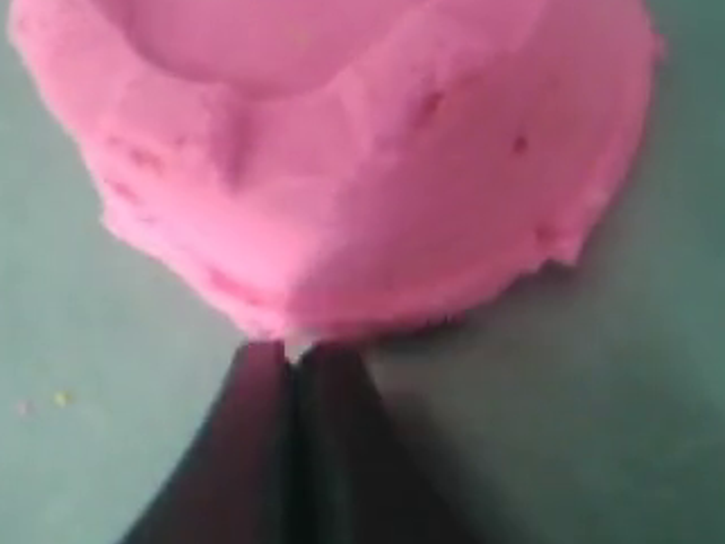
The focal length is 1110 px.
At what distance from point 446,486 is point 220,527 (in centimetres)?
4.4

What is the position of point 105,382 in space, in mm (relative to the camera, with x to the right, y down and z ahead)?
(-31, 13, 133)

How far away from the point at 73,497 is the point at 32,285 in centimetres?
2.7

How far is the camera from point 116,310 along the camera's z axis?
0.445 feet

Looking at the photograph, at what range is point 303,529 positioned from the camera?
0.098 m

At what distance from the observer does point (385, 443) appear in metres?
0.096

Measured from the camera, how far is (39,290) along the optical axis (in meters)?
0.139

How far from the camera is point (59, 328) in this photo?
137 mm

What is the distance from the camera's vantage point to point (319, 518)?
0.089 metres

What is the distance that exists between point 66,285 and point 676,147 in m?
0.074

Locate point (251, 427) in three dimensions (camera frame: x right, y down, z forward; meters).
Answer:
(-0.010, 0.013, 0.097)

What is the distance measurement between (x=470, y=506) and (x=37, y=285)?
2.34 inches

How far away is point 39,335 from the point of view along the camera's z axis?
0.450 feet

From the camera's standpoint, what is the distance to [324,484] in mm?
91

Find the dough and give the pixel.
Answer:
[330, 25]
